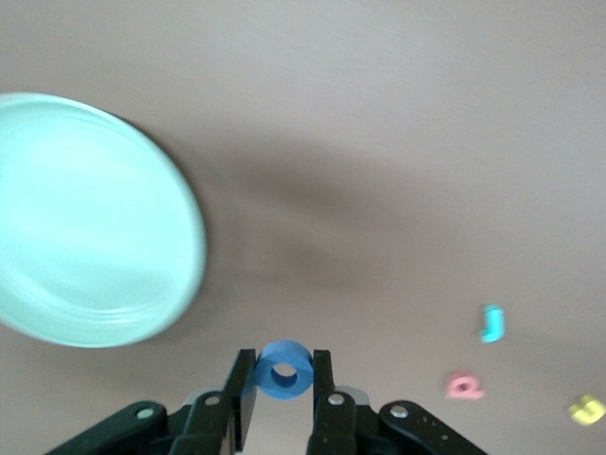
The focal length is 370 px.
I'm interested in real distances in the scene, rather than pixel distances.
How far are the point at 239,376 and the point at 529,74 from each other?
10.73 inches

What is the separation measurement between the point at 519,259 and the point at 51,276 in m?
0.392

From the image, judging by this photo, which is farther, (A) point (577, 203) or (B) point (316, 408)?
(A) point (577, 203)

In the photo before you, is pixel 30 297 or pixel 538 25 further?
pixel 30 297

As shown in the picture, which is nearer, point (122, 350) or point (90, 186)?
point (90, 186)

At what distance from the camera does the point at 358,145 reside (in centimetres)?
27.4

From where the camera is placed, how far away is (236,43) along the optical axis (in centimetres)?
25.1

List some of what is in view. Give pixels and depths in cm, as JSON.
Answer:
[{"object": "green plate", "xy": [85, 218], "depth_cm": 28.9}]

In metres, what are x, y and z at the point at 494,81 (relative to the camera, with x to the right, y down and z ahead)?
(0.134, -0.106, 0.257)

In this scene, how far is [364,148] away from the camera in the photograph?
0.274m

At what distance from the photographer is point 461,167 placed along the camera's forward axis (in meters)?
0.278

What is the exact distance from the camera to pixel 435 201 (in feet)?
0.944

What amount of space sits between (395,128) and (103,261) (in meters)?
0.255

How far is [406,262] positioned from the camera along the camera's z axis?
12.03 inches

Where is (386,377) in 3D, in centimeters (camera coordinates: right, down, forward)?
(7.7, 13.9, 34.7)

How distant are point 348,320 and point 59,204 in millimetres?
256

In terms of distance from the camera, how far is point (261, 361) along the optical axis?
151mm

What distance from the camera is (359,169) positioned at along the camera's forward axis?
0.918ft
